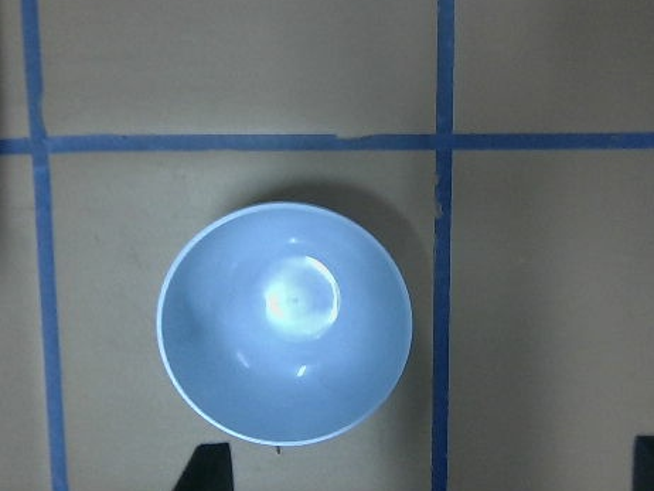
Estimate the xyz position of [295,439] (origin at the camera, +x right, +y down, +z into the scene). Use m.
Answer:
(-0.017, 0.108, 0.372)

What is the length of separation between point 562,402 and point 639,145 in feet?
0.545

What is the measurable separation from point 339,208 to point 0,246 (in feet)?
0.669

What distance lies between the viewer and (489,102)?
377mm

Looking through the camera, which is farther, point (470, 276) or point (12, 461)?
point (12, 461)

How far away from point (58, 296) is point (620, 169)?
34.8 cm

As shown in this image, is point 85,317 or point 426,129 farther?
point 85,317

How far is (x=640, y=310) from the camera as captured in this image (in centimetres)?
39.4

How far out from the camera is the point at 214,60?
383mm

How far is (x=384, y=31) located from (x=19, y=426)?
33.1 centimetres

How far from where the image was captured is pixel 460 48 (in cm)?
37.3

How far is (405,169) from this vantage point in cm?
38.8

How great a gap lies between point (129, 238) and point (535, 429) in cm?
27.8

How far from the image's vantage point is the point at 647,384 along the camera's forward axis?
0.402 metres

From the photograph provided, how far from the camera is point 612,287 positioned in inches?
15.46

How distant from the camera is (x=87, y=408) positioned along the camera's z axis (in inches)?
16.77

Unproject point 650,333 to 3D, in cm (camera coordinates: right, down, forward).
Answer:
(20.1, 5.5, 39.6)

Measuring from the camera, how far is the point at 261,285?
1.321 ft

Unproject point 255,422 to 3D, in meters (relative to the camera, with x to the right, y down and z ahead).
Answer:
(-0.040, 0.099, 0.378)

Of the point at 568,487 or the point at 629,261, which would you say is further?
the point at 568,487

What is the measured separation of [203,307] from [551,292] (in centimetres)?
20.9
